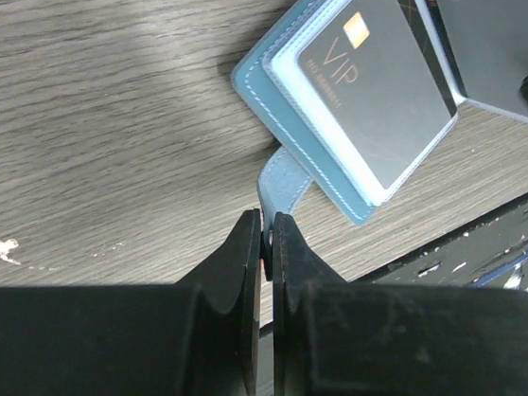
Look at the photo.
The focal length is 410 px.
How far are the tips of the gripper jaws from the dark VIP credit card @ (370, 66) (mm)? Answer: 71 millimetres.
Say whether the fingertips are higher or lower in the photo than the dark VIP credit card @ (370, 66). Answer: Lower.
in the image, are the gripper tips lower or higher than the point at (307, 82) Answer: Lower.
